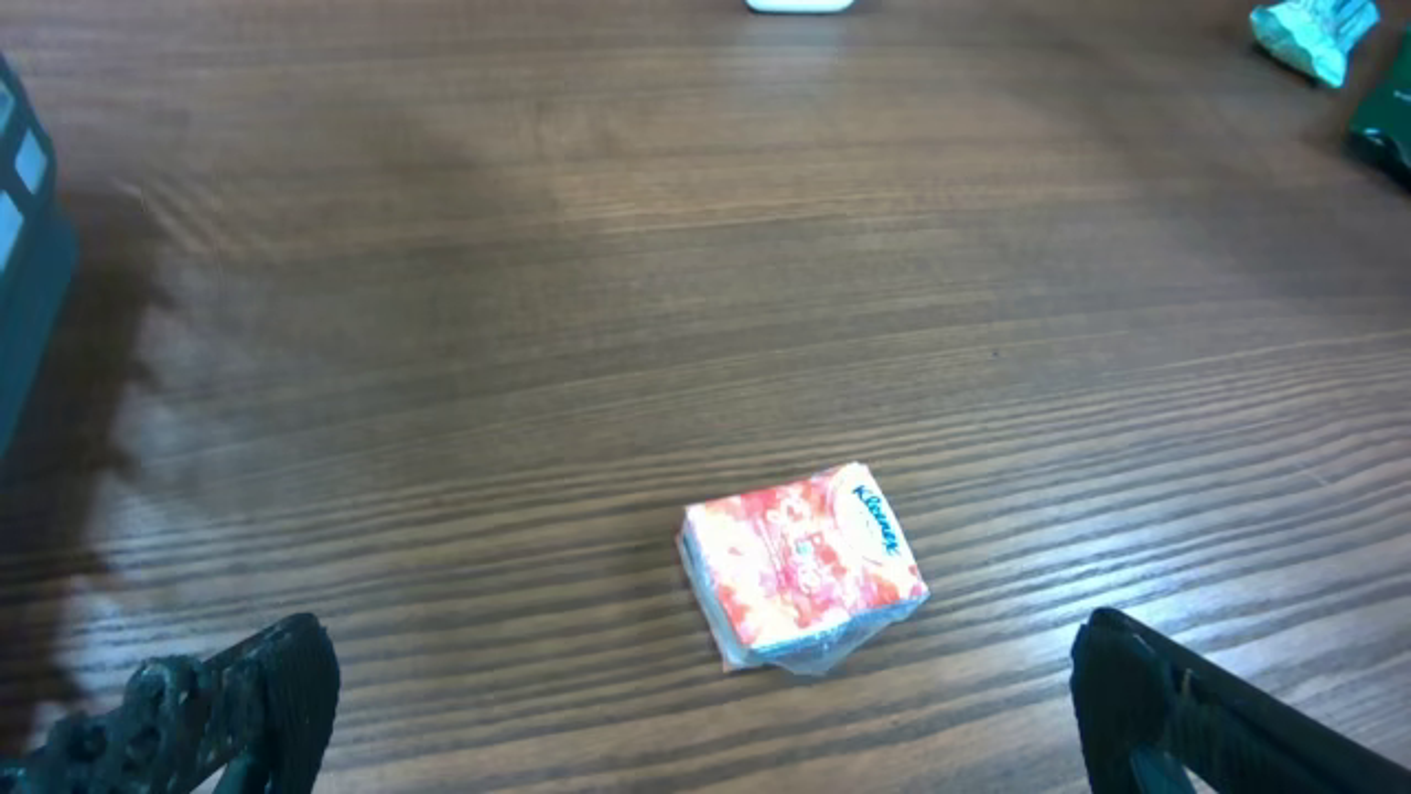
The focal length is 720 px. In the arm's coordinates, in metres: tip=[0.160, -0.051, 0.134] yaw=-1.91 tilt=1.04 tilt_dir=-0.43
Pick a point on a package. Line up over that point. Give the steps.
Package: pixel (796, 552)
Where the gripper would land: (622, 770)
Error right in the image ≈ 0.052 m
Error up in the image ≈ 0.064 m
Image right, in the arm's axes = (cos(yaw), sin(yaw)) = (cos(-1.91), sin(-1.91)) = (-0.333, -0.943)
Image up, in the arm's axes = (-sin(yaw), cos(yaw)) = (0.943, -0.333)
Move = error right · image right + error up · image up = 0.052 · (-0.333, -0.943) + 0.064 · (0.943, -0.333) = (0.043, -0.070) m
New position = tip + move = (0.160, -0.051) + (0.043, -0.070) = (0.203, -0.121) m
Distance to move = √(0.043² + (-0.070)²) = 0.082 m
Lined up already (within 0.02 m)? 0.082 ≥ 0.02, so no
